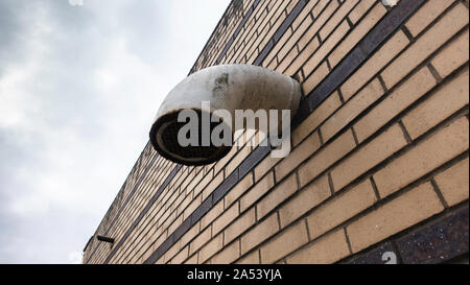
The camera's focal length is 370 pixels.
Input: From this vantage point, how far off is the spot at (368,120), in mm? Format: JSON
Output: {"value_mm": 818}
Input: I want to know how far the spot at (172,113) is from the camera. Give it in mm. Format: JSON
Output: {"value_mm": 834}
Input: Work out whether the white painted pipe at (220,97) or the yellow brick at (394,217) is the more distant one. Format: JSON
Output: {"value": "white painted pipe"}
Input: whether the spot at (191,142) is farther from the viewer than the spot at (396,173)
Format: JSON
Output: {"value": true}
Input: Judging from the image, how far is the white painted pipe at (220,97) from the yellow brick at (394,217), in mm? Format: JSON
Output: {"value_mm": 450}
